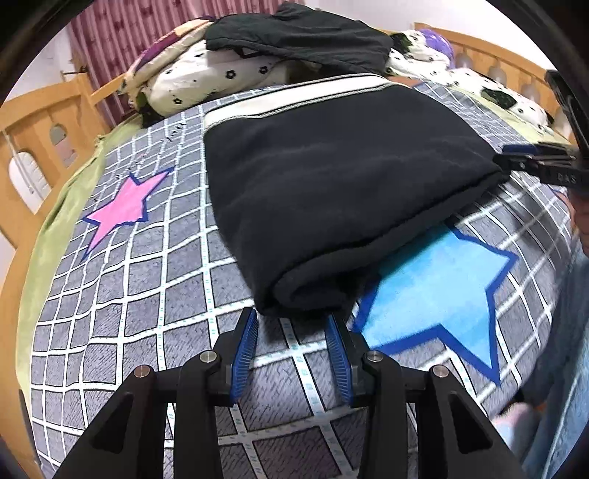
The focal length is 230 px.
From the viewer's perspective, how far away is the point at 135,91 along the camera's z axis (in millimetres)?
504

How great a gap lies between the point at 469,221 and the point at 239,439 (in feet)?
0.77

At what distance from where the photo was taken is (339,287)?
0.380ft

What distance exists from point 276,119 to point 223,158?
83 millimetres

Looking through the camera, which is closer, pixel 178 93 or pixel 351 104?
pixel 351 104

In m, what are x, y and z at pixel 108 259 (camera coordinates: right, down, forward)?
(-0.197, 0.004, 0.188)

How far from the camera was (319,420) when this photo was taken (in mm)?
89

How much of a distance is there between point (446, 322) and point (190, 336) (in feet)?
0.52

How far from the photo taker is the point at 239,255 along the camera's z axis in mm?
135

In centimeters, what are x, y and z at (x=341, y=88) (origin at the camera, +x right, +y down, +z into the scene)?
(6.8, -22.5, 23.9)

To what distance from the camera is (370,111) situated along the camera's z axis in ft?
0.71

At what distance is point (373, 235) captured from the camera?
4.61 inches

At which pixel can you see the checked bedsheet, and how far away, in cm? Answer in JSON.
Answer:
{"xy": [122, 295], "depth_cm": 15.6}

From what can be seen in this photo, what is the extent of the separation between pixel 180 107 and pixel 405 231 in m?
0.68

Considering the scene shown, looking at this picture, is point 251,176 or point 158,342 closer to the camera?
point 158,342

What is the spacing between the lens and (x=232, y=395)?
0.06m

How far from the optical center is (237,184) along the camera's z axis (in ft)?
0.55

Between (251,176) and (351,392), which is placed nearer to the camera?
(351,392)
